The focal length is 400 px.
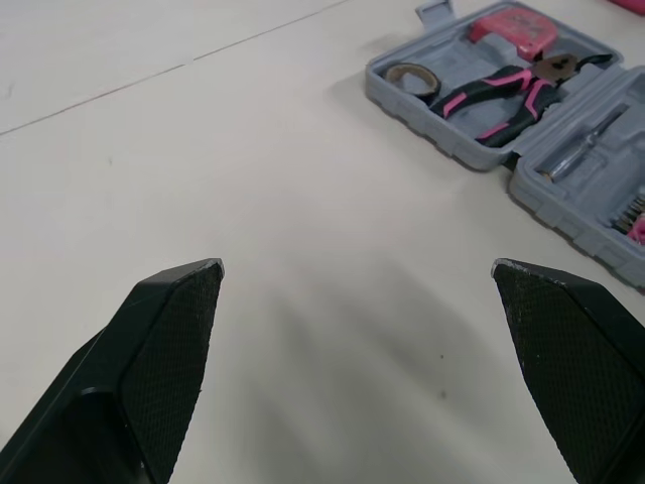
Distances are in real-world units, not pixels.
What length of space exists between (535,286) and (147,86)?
0.947ft

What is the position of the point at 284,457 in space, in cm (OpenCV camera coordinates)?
(-1.4, 8.3, 14.9)

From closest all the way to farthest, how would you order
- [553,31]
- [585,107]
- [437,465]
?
[437,465] → [585,107] → [553,31]

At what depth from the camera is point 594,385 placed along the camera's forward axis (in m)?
0.07

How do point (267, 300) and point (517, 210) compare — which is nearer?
point (267, 300)

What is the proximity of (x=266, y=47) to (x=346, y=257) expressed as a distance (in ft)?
0.68

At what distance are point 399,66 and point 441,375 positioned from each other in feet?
0.75

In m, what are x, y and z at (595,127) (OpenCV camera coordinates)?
(0.189, -0.078, 0.271)

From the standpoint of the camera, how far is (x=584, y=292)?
0.07m

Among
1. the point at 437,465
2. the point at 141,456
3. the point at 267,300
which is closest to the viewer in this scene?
the point at 141,456

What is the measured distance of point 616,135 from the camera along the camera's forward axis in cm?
27.0

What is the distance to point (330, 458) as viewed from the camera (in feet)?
0.49

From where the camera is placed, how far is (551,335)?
3.03 inches

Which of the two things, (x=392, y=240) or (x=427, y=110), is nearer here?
(x=392, y=240)

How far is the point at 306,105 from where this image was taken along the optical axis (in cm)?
27.7

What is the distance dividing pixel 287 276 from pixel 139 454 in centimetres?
13.7

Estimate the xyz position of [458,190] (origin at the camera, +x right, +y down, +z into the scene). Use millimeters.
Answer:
(82, -30, 240)

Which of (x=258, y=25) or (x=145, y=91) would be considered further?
(x=258, y=25)

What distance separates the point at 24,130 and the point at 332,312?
0.23 metres

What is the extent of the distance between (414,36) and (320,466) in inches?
13.27

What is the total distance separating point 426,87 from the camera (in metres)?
0.29

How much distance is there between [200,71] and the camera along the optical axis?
29.6 cm

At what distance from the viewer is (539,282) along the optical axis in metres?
0.08
